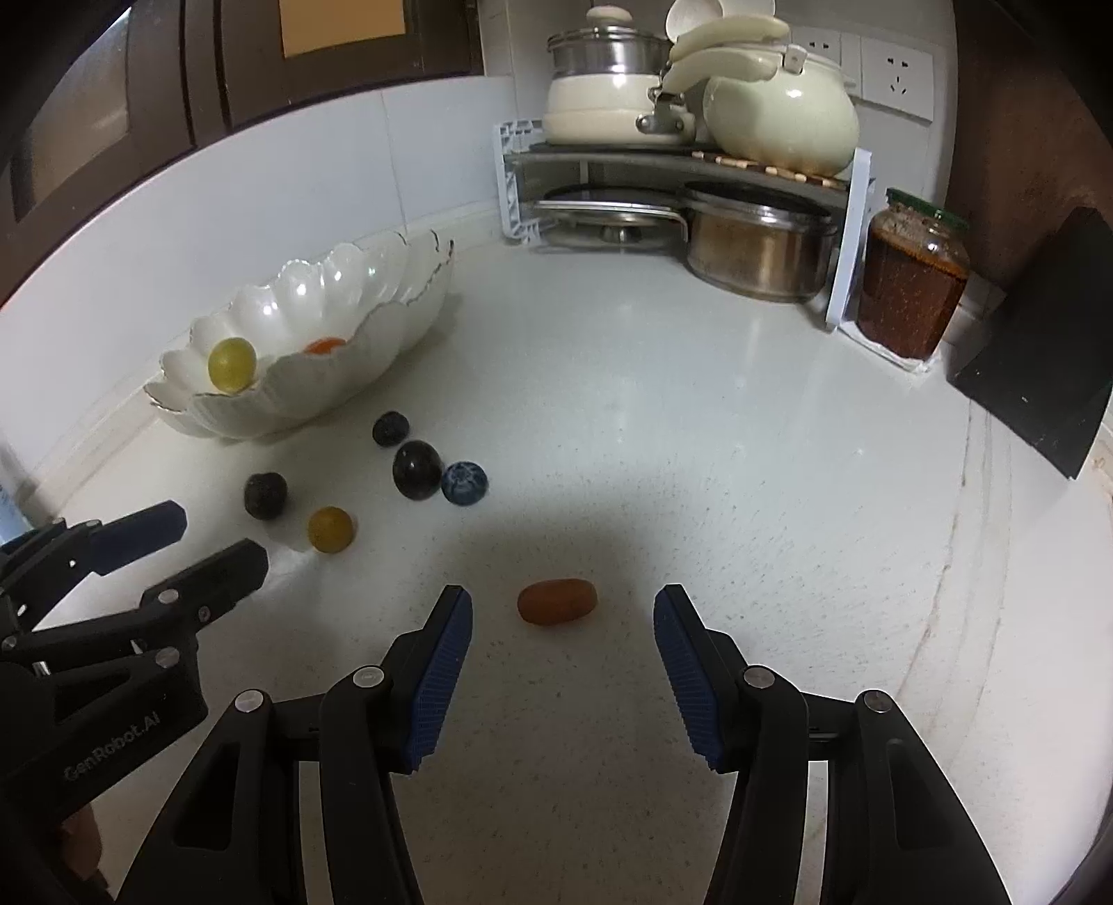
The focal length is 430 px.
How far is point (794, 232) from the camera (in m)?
0.293
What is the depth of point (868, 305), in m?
0.290
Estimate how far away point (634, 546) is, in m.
0.184
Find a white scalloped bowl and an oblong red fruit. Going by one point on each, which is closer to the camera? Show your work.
White scalloped bowl: pixel (314, 397), depth ≈ 22.4 cm
Oblong red fruit: pixel (556, 602), depth ≈ 15.5 cm
Compare the depths: 15.5 < 22.4
Answer: oblong red fruit
